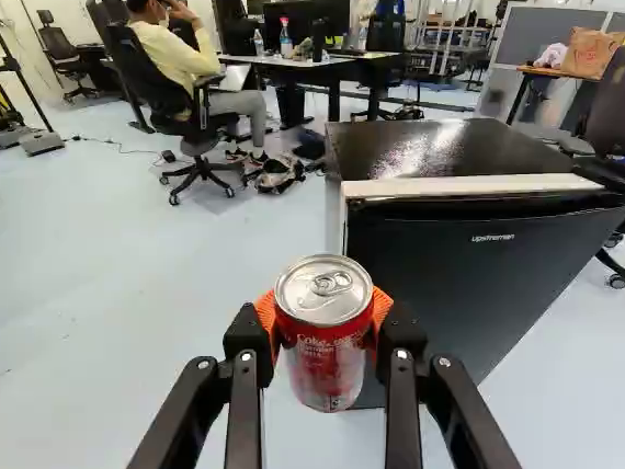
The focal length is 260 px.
Comparing how far the red drink can at pixel (326, 353) and the spot at (231, 402) are from the camera, the nearer is the spot at (231, 402).
Comparing how far the spot at (105, 414) and the fridge at pixel (446, 151) are from the camera, the nearer is the fridge at pixel (446, 151).
Comparing how far the spot at (330, 66) and the spot at (76, 176) are from the camera, the nearer is the spot at (330, 66).
Comparing how far the spot at (222, 283) and the spot at (455, 420) are from the camera, the nearer is the spot at (455, 420).
Seen from the camera, the spot at (182, 415) lies at a depth of 98 mm.
Measured in 3D, the distance from the spot at (182, 415) to the fridge at pixel (446, 151) is 581 mm.
The distance of the red drink can at pixel (326, 353) from the spot at (222, 283) is about 1300 mm.
